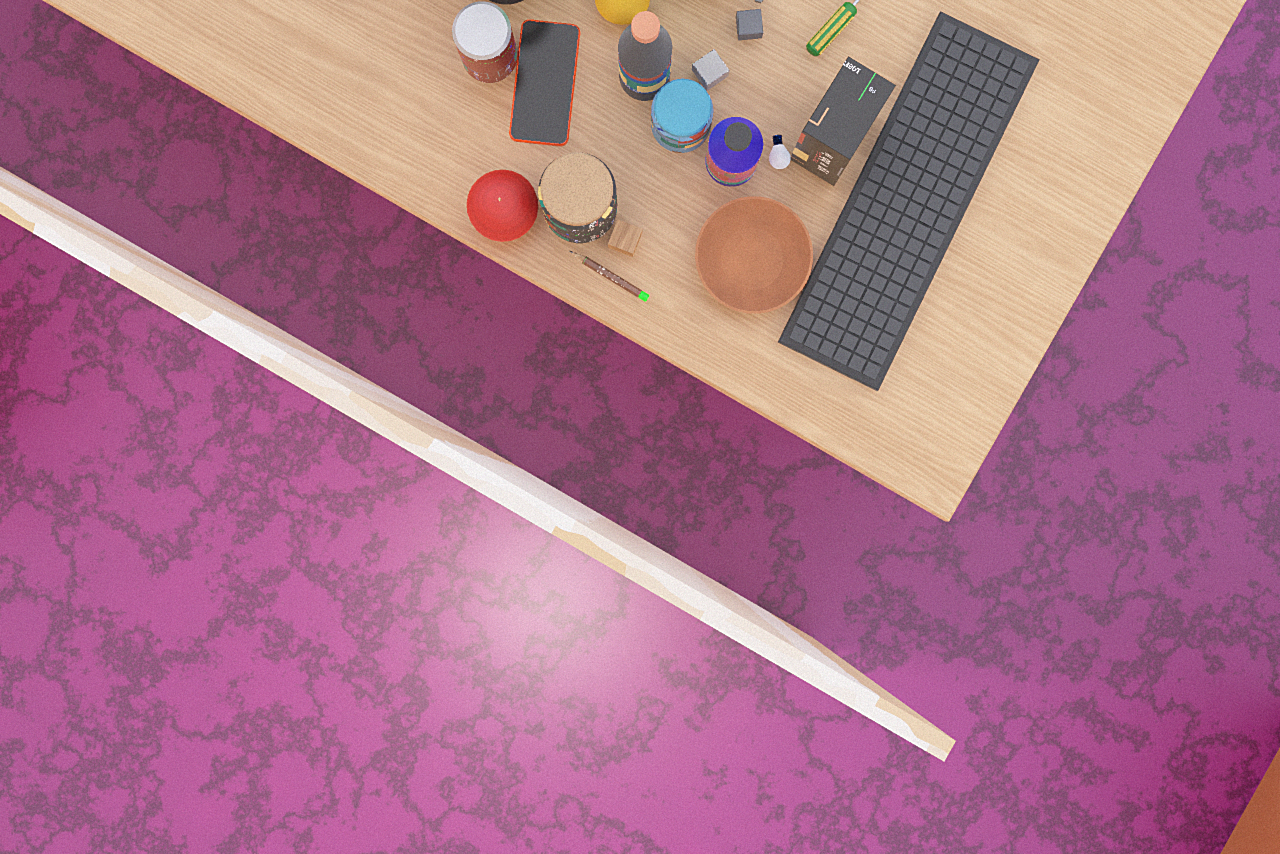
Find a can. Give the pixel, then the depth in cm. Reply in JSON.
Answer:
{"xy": [485, 41], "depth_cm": 209.0}

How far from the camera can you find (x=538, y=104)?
86.67 inches

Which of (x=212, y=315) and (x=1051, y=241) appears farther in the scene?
(x=1051, y=241)

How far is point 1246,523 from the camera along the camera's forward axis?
2901 mm

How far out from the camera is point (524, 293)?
291.4 centimetres

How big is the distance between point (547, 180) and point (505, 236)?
0.106m

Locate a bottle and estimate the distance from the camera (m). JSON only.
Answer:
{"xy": [644, 57], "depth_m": 2.043}

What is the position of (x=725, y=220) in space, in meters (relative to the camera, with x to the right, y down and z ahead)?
(0.100, -0.240, 2.185)

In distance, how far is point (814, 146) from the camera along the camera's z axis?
81.70 inches

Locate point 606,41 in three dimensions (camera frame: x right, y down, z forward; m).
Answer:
(-0.039, -0.454, 2.213)

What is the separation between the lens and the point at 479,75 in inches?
85.56

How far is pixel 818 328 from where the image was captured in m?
2.182

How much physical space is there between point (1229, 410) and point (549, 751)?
1.176 metres

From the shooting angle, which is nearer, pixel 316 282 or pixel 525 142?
pixel 525 142

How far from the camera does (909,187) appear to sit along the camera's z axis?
2.189 metres

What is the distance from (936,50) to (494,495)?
2.987 ft

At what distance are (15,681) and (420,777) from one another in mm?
640

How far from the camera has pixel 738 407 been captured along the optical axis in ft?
9.539
